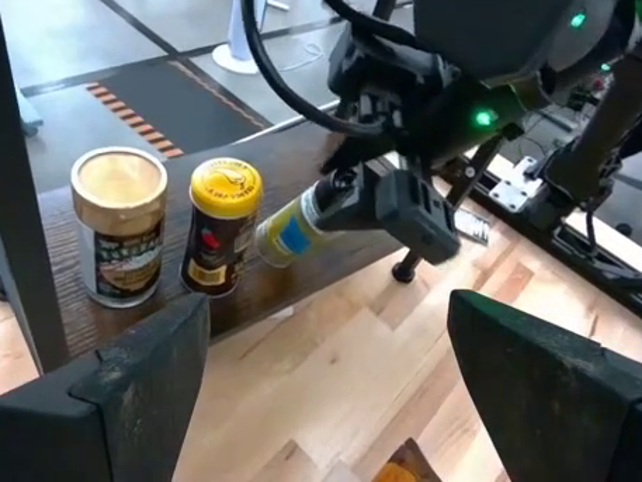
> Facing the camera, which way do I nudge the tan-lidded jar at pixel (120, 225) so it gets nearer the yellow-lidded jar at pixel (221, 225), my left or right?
Left.
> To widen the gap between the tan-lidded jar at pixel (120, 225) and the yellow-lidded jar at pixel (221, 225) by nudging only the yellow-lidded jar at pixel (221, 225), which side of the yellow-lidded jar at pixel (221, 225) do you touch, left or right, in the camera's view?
Left.
